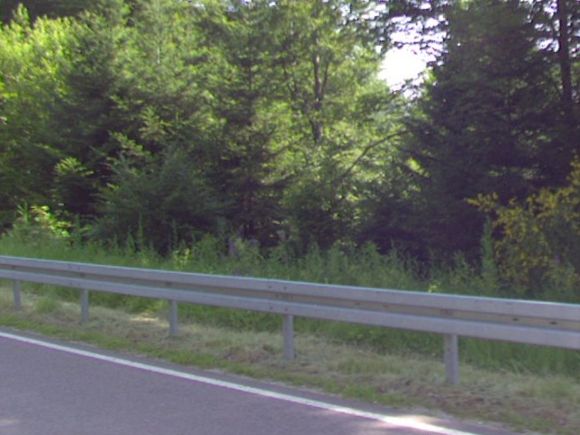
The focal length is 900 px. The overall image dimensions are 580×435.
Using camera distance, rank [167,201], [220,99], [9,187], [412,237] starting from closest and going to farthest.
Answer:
[412,237] < [167,201] < [220,99] < [9,187]

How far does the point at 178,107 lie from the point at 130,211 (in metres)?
6.81

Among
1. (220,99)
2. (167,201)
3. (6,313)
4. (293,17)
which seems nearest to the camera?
(6,313)

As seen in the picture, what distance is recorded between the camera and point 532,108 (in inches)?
667

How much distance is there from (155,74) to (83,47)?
2.42 metres

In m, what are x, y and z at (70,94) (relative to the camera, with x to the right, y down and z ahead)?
(-6.80, -3.78, 29.18)

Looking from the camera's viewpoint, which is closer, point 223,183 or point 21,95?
point 223,183

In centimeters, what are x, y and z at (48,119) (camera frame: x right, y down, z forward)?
(-800, -320, 3120)

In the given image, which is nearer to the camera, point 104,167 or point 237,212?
point 237,212

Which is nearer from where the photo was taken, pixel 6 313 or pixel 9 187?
pixel 6 313

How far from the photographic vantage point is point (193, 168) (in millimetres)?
20487

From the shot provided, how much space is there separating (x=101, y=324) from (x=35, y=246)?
30.9ft

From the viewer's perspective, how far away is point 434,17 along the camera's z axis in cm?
1954

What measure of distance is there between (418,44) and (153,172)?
12025 millimetres

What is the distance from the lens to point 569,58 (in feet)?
64.8

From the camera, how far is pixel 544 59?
18.1 m

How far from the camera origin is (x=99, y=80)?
25592 mm

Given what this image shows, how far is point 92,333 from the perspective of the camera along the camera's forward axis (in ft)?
36.5

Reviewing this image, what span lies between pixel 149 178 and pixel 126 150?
4.35 meters

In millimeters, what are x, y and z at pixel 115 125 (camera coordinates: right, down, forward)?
(-4689, -2462, 25286)

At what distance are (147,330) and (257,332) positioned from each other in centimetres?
141

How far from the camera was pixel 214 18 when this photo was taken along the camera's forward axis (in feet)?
144

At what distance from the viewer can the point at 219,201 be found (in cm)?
2209
